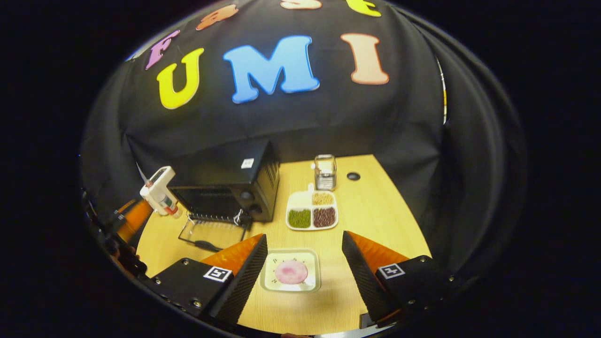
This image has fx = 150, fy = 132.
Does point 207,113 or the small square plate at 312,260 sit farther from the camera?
Probably point 207,113.
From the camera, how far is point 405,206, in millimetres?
The camera is 409 mm from point 405,206.
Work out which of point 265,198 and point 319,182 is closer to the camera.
Should be point 265,198.
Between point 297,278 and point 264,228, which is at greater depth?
That's point 264,228.
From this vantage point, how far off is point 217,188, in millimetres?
Estimated at 342 mm.
